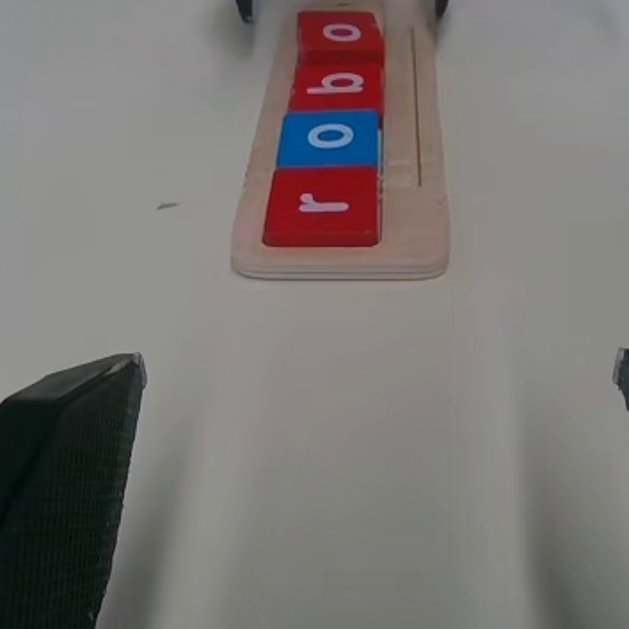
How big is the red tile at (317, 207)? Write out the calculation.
True size ≈ 3.0 cm
Opposite edges: (269, 207), (379, 207)
Size in the image = 379 - 269 = 110 px
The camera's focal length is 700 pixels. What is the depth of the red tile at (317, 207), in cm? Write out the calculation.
Depth = focal length · true size / size in the image = 700 · 3.0 / 110 = 19.1 cm
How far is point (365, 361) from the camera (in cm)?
16.6
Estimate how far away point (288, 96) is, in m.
0.24
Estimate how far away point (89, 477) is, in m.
0.08
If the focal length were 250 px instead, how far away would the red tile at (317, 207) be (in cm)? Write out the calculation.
Depth = focal length · true size / size in the image = 250 · 3.0 / 110 = 6.8 cm
